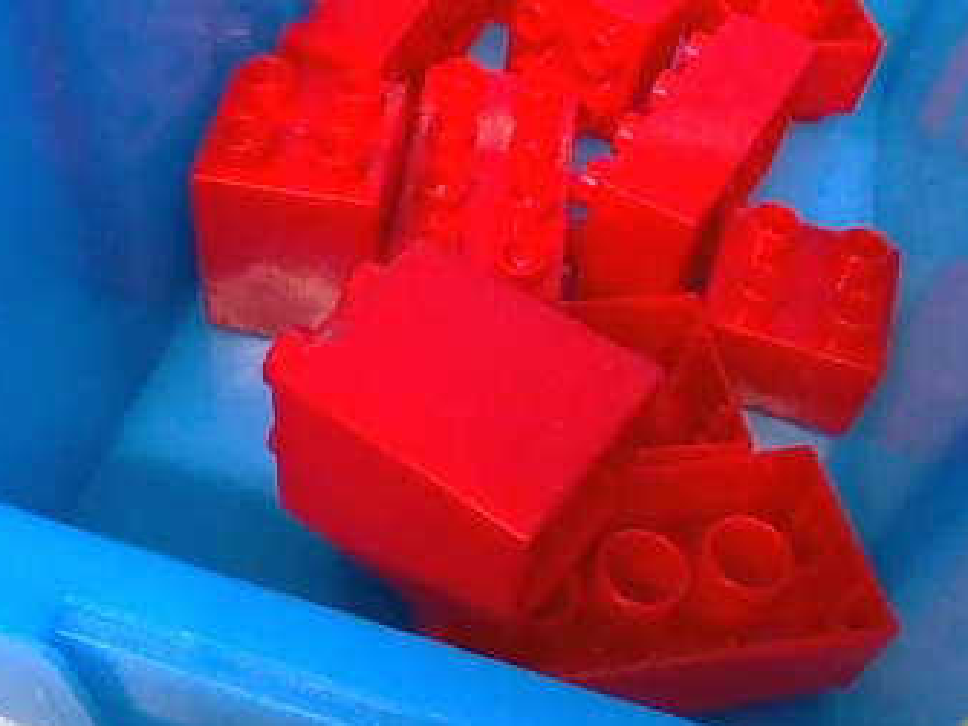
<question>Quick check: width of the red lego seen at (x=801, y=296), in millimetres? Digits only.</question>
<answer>31</answer>
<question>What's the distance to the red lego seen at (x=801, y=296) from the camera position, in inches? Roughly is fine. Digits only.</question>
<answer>8</answer>
